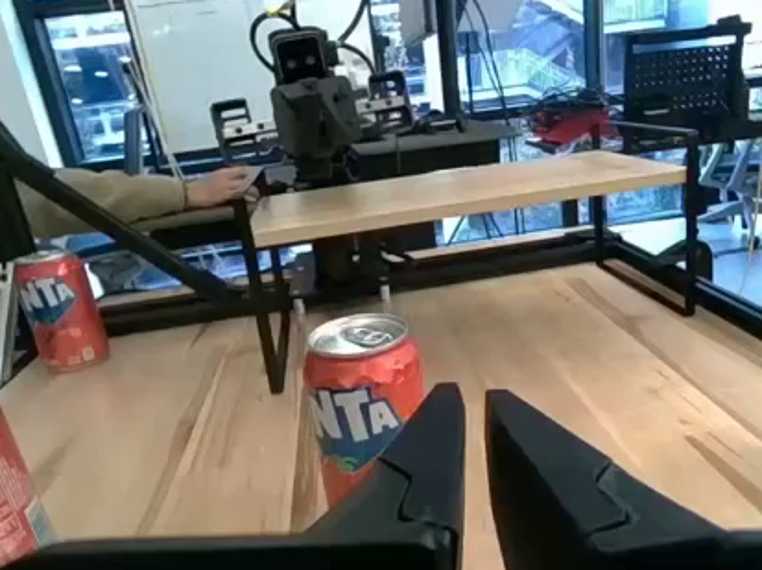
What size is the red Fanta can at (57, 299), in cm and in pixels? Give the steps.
True size ≈ 12.8 cm
Edge pixels: (41, 251), (80, 368)
Size in pixels = sqrt((80 - 41)^2 + (368 - 251)^2) = 123 px
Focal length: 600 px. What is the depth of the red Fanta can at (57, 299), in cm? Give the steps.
Distance = focal length * true size / size in pixels = 600 * 12.8 / 123 = 62.4 cm
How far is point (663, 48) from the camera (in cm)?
223.5
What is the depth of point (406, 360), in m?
0.307
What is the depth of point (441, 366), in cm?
55.6
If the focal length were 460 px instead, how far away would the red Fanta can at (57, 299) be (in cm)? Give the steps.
Distance = focal length * true size / size in pixels = 460 * 12.8 / 123 = 47.9 cm
